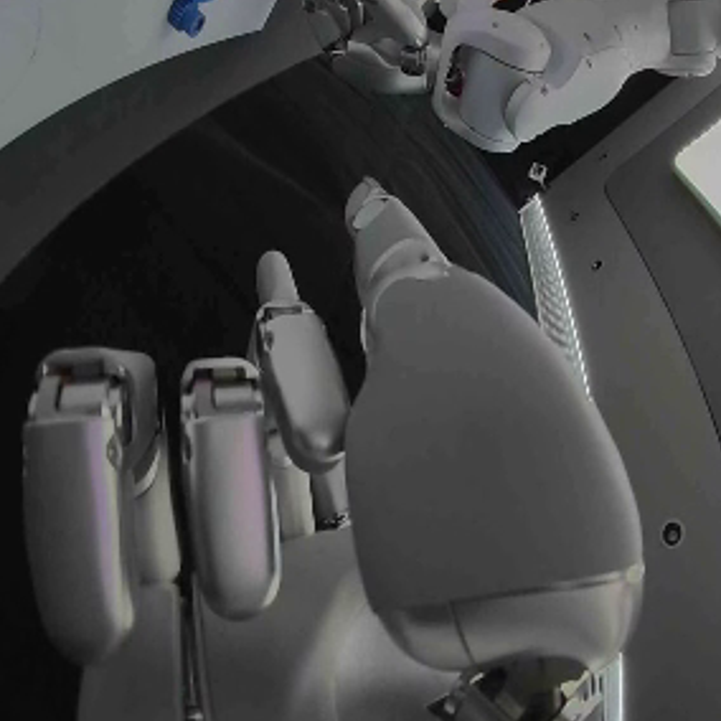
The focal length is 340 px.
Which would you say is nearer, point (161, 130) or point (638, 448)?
point (161, 130)

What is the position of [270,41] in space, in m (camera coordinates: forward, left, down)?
(0.368, 0.122, -0.337)

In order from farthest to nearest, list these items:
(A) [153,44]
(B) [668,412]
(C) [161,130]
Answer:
(B) [668,412], (C) [161,130], (A) [153,44]

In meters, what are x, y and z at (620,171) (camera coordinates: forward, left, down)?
(2.059, -2.049, -1.152)

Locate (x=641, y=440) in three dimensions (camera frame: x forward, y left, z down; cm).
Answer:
(130.5, -133.2, 33.2)

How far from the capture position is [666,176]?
1626 millimetres

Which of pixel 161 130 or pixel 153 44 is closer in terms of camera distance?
pixel 153 44

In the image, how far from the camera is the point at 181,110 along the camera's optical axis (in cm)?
29.8

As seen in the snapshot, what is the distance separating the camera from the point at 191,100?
30.3 cm

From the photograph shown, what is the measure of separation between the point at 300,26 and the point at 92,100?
367mm

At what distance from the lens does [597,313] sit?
184.0 cm

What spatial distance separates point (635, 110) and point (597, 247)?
4.351 ft

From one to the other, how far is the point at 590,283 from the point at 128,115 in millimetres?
2502

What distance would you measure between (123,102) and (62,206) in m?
0.084

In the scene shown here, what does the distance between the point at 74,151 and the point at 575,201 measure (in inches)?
125.54

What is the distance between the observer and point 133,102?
21.3 centimetres

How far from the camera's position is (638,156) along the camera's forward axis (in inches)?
75.77

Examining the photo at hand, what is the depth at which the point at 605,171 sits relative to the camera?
2.227 m

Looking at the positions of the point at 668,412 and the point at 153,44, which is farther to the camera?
the point at 668,412

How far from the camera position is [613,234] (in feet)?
6.401

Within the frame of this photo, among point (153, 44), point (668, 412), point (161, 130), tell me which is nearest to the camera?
point (153, 44)

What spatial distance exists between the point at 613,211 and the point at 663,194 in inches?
16.76

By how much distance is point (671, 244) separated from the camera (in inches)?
57.79
